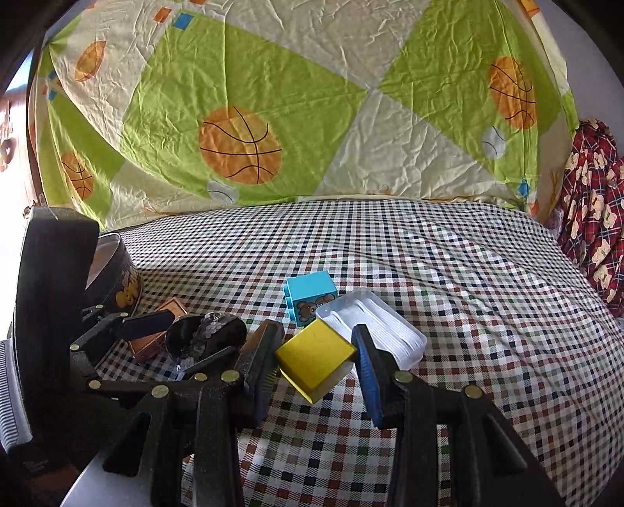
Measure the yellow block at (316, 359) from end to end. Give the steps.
True size ≈ 2.8 cm
Edges: (294, 335), (338, 382)
Size in pixels = √((338 - 294)² + (382 - 335)²) = 64 px
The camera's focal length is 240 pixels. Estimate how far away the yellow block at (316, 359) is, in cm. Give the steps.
Distance from the camera = focal length × true size / size in pixels = 240 × 2.8 / 64 = 10.5 cm
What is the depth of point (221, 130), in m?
0.352
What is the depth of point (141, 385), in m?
0.062
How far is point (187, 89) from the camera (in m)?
0.296
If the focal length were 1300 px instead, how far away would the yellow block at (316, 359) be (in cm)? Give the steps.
Distance from the camera = focal length × true size / size in pixels = 1300 × 2.8 / 64 = 56.9 cm
